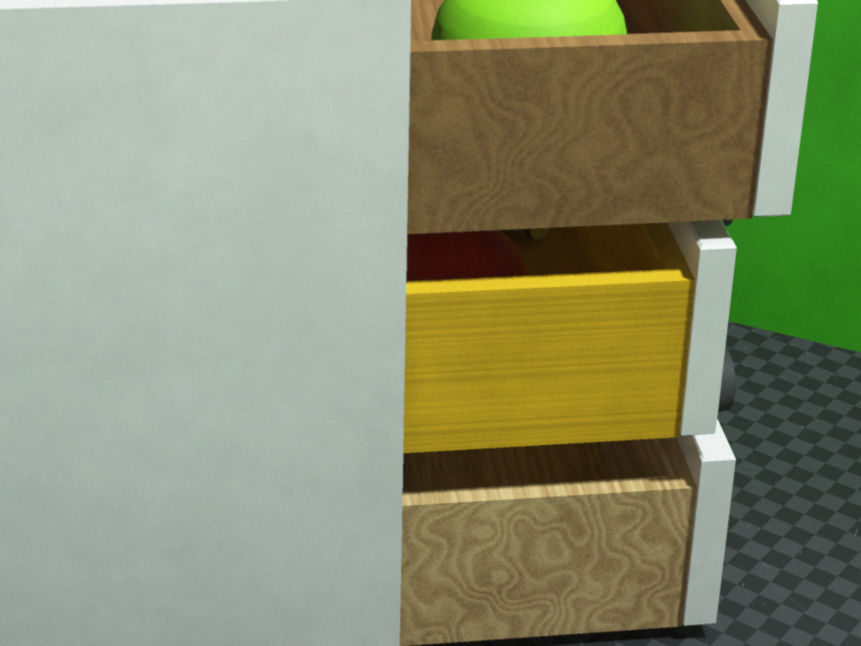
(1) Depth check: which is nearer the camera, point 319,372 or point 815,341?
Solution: Point 319,372.
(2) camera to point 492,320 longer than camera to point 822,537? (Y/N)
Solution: N.
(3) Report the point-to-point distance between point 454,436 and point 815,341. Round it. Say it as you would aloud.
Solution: Thirty centimetres.
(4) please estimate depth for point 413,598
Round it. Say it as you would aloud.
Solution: Seventy-two centimetres.
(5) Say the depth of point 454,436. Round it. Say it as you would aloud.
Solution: Sixty-eight centimetres.
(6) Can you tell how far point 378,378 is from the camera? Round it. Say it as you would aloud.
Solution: Sixty-five centimetres.
